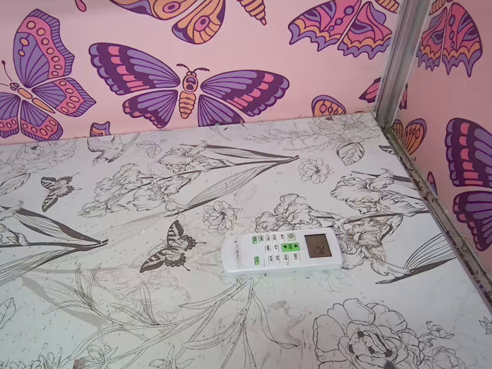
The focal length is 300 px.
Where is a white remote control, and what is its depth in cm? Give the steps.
Position in the image: (269, 253)
Edge pixels: (221, 256), (339, 247)
Apparent span = √((339 − 221)² + (256 − 247)²) = 118 px
Real span ≈ 14.7 cm
Depth = focal length × real span / apparent span = 300 × 14.7 / 118 = 37.4 cm
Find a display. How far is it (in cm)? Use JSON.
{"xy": [316, 240], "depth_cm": 37.7}
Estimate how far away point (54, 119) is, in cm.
63.7
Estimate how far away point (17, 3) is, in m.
0.499
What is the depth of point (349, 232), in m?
0.402
